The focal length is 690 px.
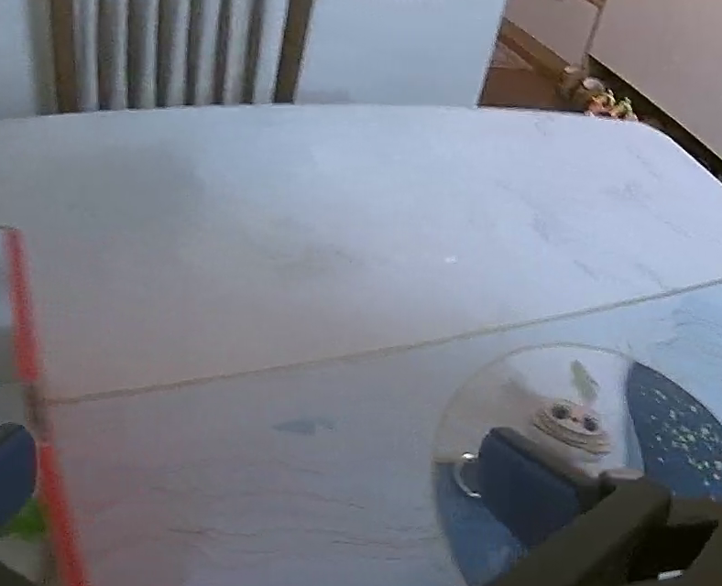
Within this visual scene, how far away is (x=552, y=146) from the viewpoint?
0.679m

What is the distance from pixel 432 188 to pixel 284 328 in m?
0.217

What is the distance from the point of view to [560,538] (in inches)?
3.24

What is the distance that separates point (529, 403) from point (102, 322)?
268 mm

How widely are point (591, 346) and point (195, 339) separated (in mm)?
273

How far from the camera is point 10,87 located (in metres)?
1.093

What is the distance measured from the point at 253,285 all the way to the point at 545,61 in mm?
2765

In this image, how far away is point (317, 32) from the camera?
1296mm

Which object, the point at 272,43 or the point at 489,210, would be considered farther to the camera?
the point at 272,43

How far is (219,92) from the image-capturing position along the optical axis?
46.61 inches

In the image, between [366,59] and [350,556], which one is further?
[366,59]

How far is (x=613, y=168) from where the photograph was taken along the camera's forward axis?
26.65 inches

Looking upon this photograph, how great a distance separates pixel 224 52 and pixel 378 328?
86.1 centimetres

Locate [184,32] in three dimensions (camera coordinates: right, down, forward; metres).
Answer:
(-0.297, -0.454, 1.098)

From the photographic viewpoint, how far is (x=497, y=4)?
1.422 metres

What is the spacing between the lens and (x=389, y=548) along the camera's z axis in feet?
1.067

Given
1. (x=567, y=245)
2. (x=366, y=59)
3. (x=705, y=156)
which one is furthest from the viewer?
(x=705, y=156)

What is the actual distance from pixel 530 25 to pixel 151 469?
308.0 centimetres

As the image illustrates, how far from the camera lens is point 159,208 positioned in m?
0.479

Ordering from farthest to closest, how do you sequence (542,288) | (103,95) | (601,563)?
(103,95)
(542,288)
(601,563)

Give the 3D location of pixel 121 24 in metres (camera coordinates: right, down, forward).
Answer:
(-0.389, -0.450, 1.025)

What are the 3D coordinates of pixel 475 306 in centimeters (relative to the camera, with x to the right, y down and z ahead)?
(8.1, 0.9, 47.5)

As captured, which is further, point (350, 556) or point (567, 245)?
point (567, 245)
